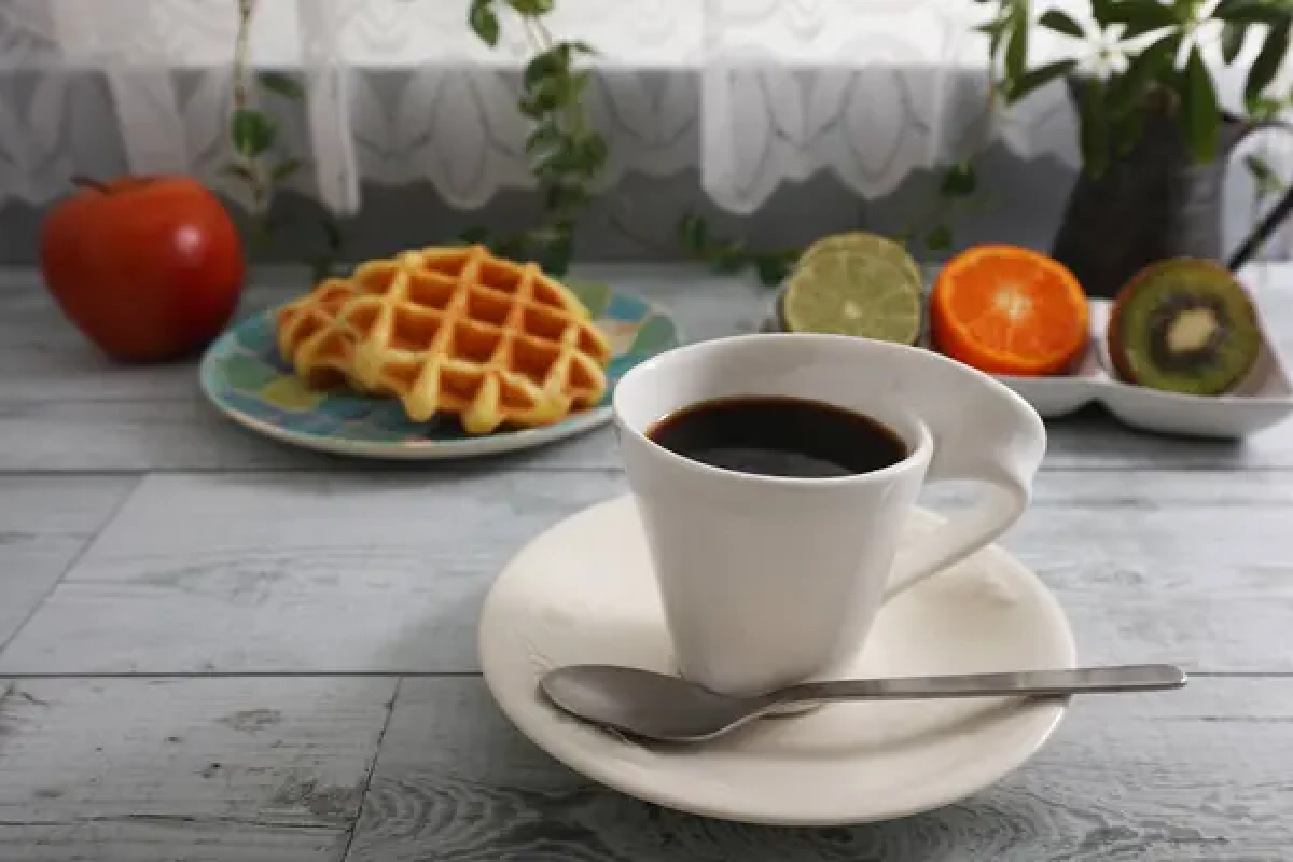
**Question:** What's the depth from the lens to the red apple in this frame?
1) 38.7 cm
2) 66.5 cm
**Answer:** 2

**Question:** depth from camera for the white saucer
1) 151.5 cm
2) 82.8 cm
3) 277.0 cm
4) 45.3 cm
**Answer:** 4

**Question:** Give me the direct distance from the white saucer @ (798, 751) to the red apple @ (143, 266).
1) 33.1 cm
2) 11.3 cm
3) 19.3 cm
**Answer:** 1

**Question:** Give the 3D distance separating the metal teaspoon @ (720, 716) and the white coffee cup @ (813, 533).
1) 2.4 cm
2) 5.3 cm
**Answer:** 2

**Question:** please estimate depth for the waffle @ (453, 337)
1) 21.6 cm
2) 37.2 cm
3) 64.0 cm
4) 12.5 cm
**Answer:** 3

